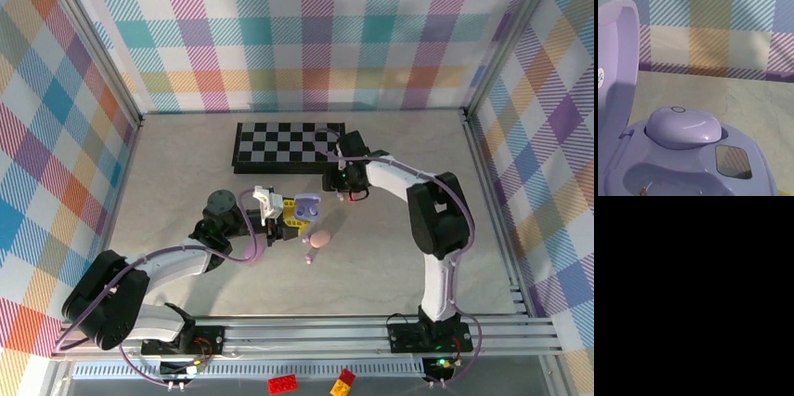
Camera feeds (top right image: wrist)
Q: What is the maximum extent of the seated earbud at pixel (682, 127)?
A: 2.2 centimeters
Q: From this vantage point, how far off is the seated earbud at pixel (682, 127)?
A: 9.0 centimeters
